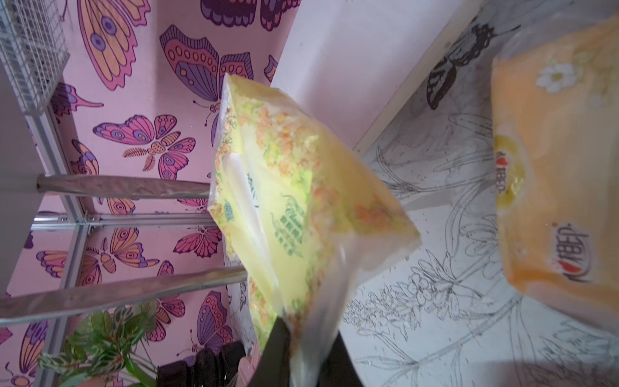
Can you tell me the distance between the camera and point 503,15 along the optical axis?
0.154 meters

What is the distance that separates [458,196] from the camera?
0.172m

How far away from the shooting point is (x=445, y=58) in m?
0.185

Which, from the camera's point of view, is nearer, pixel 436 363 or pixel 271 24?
pixel 436 363

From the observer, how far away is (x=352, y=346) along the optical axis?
25.5 centimetres

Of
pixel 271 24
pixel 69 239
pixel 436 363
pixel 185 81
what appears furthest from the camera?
pixel 69 239

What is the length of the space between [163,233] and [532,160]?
92.0 cm

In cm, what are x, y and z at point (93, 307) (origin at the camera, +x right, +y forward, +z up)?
(-24.4, 25.0, -12.7)

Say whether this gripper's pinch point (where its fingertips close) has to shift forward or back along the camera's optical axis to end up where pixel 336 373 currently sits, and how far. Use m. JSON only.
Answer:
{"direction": "back", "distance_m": 0.036}

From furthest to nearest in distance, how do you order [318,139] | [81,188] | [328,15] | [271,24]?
[271,24], [81,188], [328,15], [318,139]

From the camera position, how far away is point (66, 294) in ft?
0.805

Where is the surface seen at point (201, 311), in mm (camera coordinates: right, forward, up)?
(-329, 698, -364)

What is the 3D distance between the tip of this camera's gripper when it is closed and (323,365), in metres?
0.030

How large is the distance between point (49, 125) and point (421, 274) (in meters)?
0.667

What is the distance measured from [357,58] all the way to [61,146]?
646 mm

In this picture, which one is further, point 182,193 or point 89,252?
point 89,252

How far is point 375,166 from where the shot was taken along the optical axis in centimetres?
24.0

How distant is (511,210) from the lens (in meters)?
0.120

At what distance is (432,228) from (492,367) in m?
0.093

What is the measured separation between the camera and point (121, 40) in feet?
1.273

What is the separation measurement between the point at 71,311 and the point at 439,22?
1.371 ft

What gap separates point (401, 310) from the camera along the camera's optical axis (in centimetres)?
20.7

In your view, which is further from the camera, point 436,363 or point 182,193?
point 182,193

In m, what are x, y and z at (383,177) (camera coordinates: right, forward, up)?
(0.084, 0.232, 0.012)

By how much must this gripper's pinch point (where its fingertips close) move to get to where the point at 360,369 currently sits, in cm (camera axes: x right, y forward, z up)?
(6.3, 14.8, -13.7)

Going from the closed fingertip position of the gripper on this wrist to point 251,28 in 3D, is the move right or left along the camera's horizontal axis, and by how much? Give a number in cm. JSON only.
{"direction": "left", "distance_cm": 10.4}
